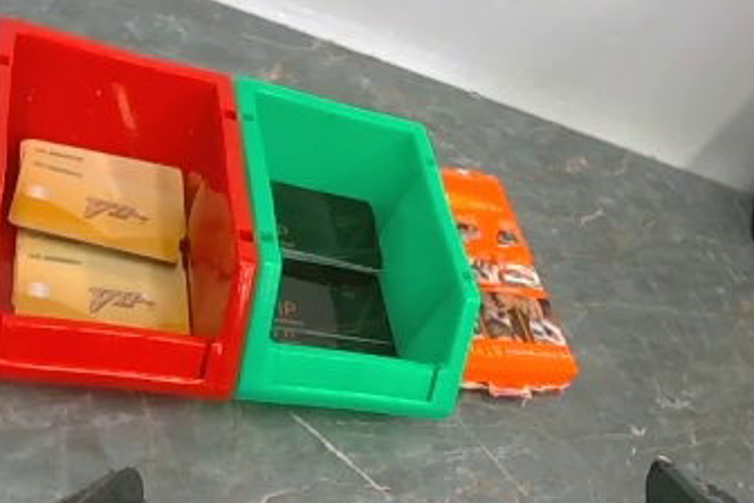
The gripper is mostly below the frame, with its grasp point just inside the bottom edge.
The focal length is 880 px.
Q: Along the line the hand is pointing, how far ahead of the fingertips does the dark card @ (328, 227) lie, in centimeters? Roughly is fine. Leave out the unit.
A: 34
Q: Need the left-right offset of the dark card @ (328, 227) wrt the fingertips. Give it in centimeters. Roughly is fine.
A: left 4
